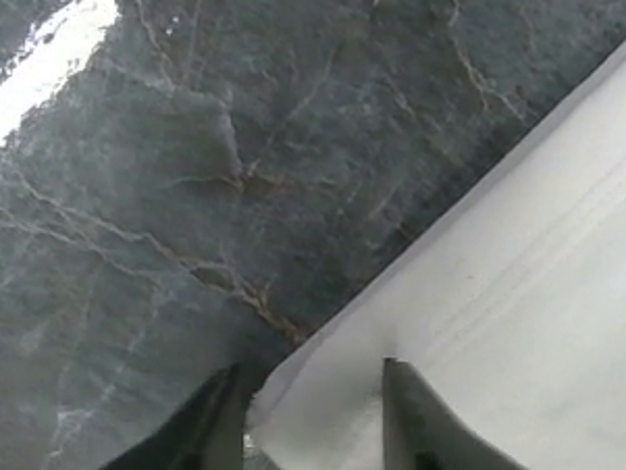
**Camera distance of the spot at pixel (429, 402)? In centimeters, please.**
about 11.8 cm

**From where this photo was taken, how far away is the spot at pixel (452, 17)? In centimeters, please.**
about 13.9 cm

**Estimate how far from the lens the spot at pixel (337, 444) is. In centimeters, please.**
about 15.2 cm

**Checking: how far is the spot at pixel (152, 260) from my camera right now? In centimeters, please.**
about 14.3 cm

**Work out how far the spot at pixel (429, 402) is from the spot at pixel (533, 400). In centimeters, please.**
about 4.7 cm

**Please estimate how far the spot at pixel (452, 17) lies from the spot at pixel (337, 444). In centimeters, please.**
about 7.9 cm

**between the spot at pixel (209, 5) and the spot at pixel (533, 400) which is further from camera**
the spot at pixel (533, 400)

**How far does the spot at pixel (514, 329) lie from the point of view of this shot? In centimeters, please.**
about 15.1 cm

